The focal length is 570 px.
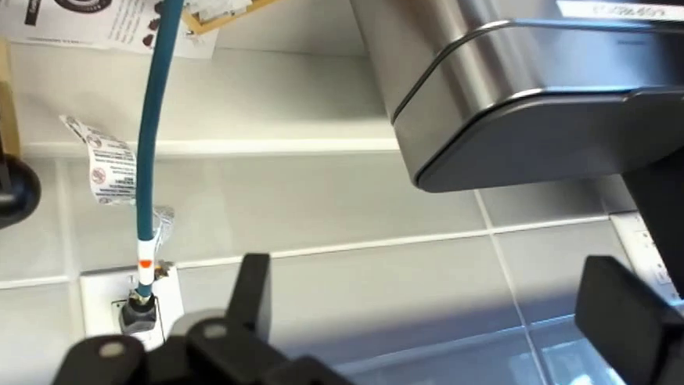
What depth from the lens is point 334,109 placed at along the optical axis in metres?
0.57

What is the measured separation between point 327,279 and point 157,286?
141 mm

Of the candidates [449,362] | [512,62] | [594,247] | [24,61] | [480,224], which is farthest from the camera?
[594,247]

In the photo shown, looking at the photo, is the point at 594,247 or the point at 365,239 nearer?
the point at 365,239

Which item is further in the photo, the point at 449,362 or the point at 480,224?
the point at 480,224

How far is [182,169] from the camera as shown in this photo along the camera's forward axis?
1.541 feet

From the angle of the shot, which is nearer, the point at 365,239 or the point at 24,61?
the point at 24,61

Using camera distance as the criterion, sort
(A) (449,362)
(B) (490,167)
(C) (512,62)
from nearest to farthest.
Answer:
(C) (512,62)
(B) (490,167)
(A) (449,362)

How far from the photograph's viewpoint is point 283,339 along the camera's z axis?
446 millimetres

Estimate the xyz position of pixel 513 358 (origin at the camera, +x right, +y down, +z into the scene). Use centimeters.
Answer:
(15.9, 15.5, 54.0)

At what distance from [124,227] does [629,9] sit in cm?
37.4

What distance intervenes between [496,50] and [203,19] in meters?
0.20

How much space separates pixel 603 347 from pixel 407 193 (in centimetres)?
42.1

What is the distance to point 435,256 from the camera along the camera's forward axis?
21.61 inches

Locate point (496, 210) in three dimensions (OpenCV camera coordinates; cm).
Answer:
(16.3, 1.9, 61.7)

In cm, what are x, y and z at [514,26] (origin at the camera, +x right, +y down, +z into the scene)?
(9.8, -9.4, 33.8)

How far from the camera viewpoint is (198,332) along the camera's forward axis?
0.11m

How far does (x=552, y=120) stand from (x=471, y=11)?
0.08 m

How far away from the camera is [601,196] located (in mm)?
705

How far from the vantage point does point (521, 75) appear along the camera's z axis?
0.32 m

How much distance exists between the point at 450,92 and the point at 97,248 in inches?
10.46

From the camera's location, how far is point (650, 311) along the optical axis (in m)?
0.13

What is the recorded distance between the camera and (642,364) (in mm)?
132
